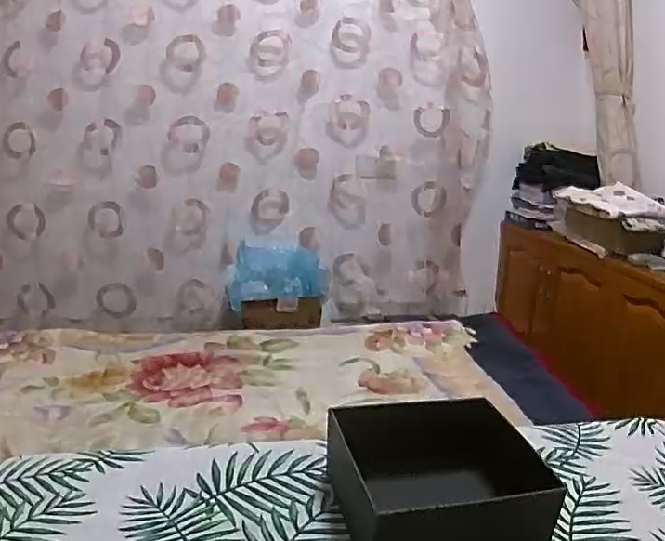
depth of the spot at (x=12, y=329): 2.04 m
depth of the spot at (x=508, y=113): 2.35 m
depth of the spot at (x=213, y=71): 2.07 m
depth of the spot at (x=540, y=315): 2.16 m
